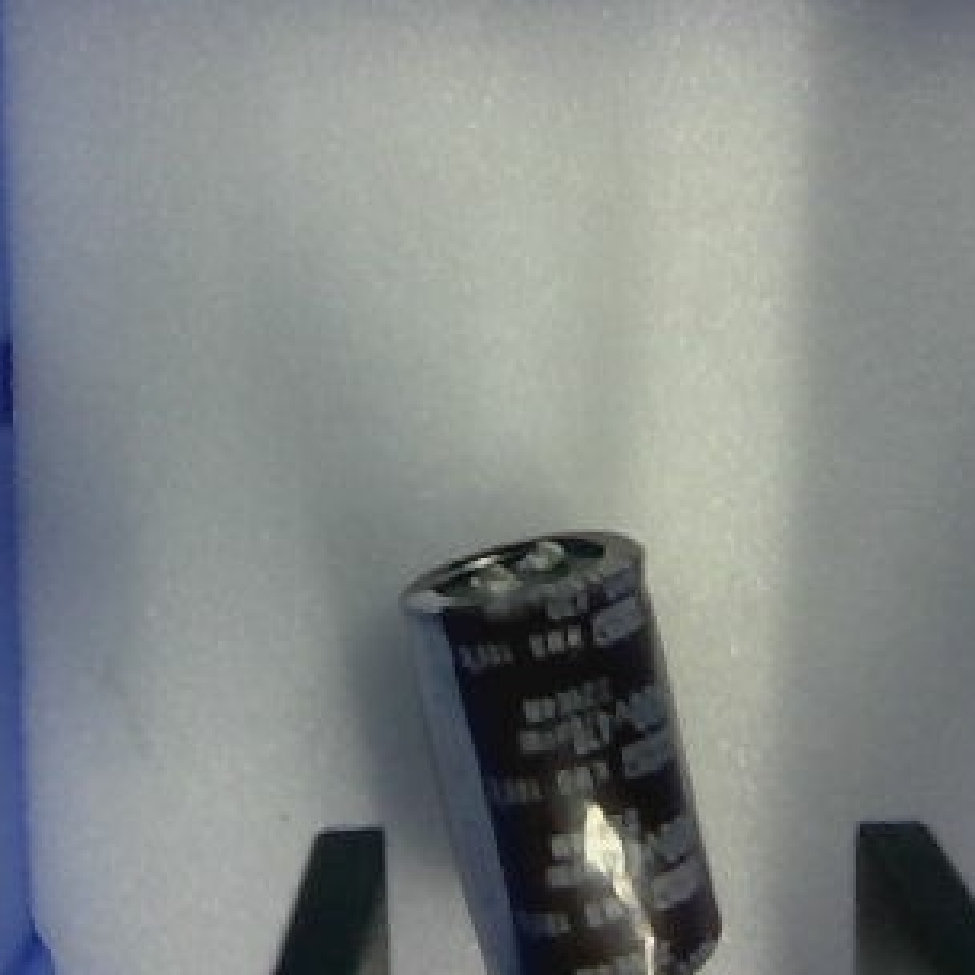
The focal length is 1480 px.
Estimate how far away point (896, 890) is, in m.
0.145
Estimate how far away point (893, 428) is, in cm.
21.0
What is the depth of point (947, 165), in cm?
20.7
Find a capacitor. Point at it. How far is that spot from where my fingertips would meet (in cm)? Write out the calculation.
Where the fingertips would meet: at (620, 906), depth ≈ 16.0 cm
Capacitor: at (540, 662), depth ≈ 17.2 cm
Forward = object depth - fingertip depth = 17.2 - 16.0 = 1.2 cm
Right of the fingertips ≈ -0.8 cm
Down from the fingertips ≈ -2.4 cm
Distance = sqrt(forward^2 + right^2 + down^2) = sqrt(1.2^2 + (-0.8)^2 + (-2.4)^2) = 2.8 cm
